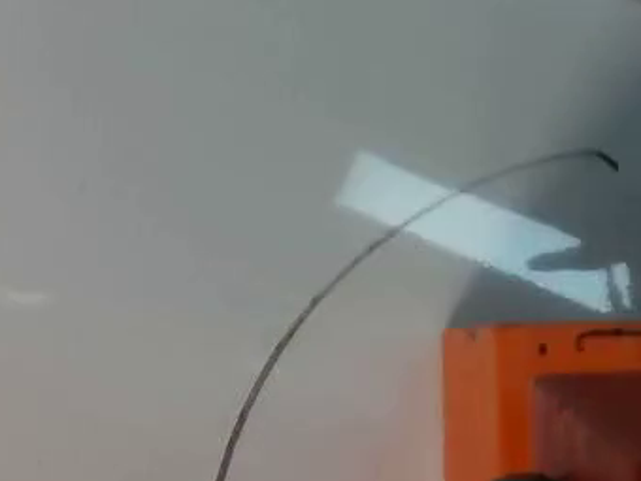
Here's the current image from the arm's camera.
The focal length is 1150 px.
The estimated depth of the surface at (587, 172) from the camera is 231 mm.
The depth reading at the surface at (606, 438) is 109 mm.
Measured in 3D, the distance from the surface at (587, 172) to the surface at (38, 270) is 109 mm.
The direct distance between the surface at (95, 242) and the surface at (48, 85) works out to 32 mm.
